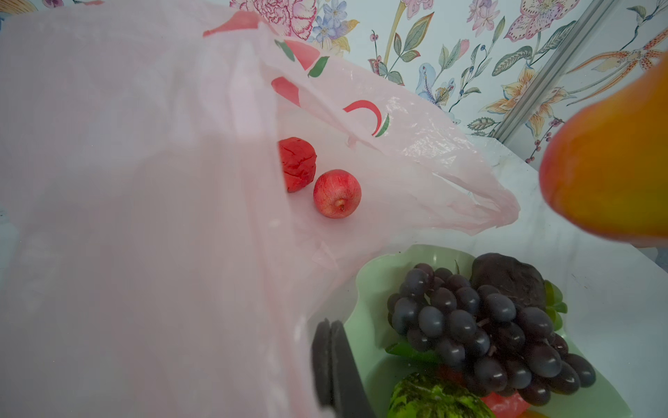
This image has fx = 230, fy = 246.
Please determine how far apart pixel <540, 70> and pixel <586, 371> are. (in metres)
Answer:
approximately 0.809 metres
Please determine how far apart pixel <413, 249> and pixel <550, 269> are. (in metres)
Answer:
approximately 0.302 metres
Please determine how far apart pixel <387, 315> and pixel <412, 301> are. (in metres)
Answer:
approximately 0.038 metres
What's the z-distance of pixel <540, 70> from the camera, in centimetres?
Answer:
approximately 66.7 centimetres
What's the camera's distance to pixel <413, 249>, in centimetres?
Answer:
approximately 22.9 centimetres
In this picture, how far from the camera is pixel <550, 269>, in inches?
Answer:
approximately 14.4 inches
